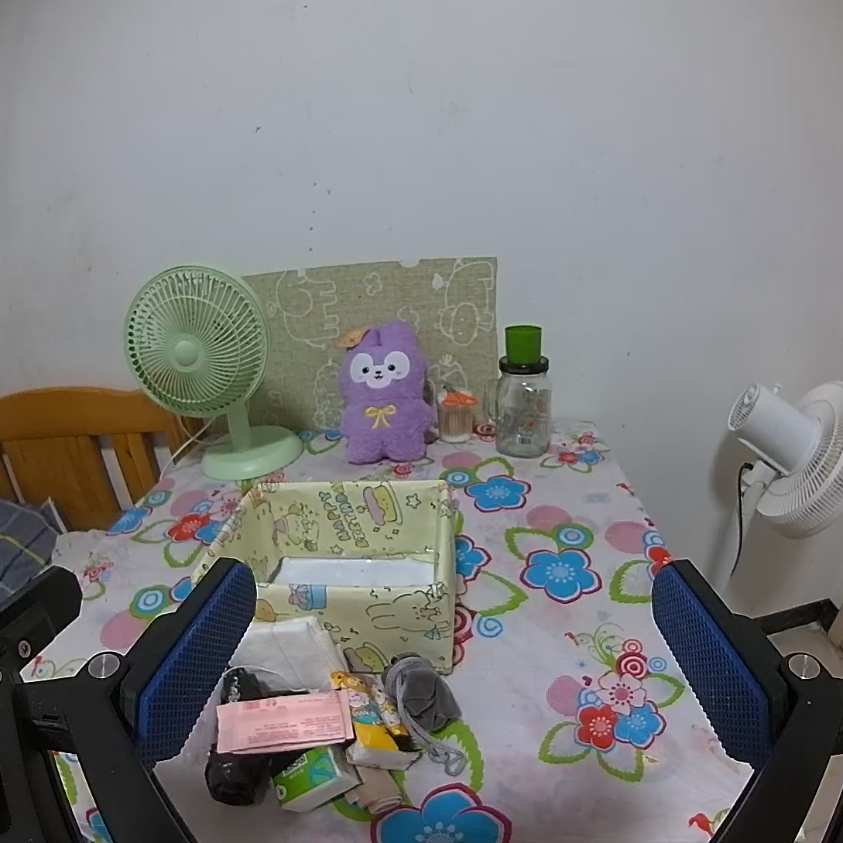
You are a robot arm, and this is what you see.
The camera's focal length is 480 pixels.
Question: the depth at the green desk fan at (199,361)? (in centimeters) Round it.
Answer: Estimated at 56 cm.

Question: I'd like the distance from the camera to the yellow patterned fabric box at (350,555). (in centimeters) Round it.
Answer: Roughly 47 cm.

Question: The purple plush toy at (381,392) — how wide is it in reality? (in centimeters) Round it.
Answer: 14 cm or so.

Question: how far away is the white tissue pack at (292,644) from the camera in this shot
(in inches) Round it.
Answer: Looks like 12 in.

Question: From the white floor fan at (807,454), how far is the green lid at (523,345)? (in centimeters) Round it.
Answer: Straight line: 52 cm.

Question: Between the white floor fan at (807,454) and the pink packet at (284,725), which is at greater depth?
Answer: My answer is the white floor fan.

